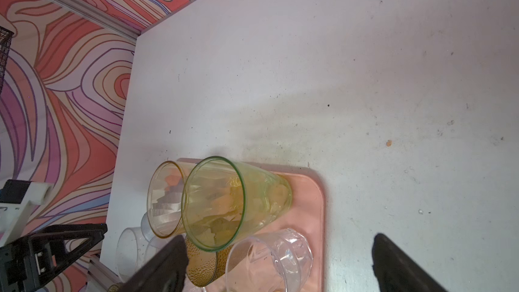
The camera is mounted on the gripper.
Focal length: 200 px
- For alignment with the pink tray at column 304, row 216, is a rightward move of the end effector required? (Y/N)
- Y
- How far is the pink tray in front of your fingers, counting only the direction they point?
- About 0.145 m
